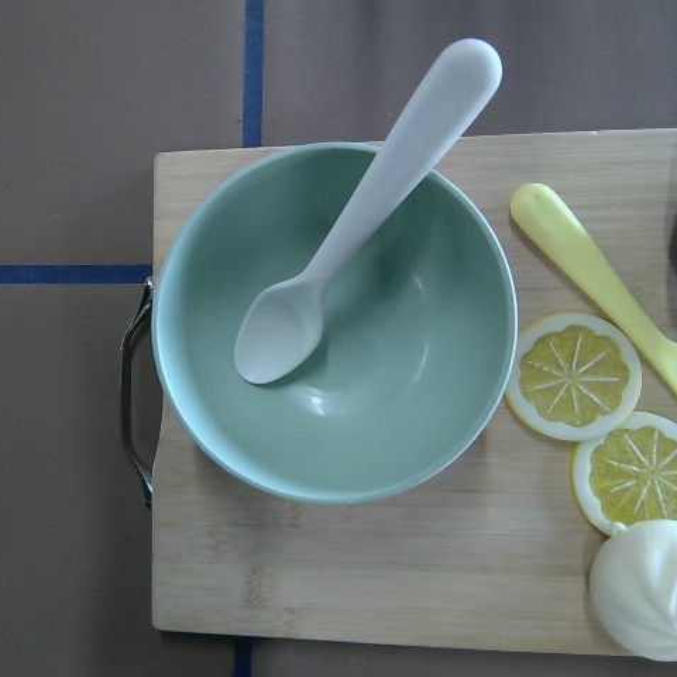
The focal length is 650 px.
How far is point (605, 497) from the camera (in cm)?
29.9
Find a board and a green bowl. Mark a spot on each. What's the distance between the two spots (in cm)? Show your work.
Board: pixel (361, 577), depth ≈ 31.3 cm
Green bowl: pixel (336, 323), depth ≈ 29.7 cm
Offset across the image ≈ 12.2 cm
Depth offset = 31.3 − 29.7 = 1.6 cm
Total distance = √(offset across the image² + depth offset²) = √(12.2² + 1.6²) = 12.3 cm
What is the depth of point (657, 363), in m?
0.297
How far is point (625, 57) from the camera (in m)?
0.315
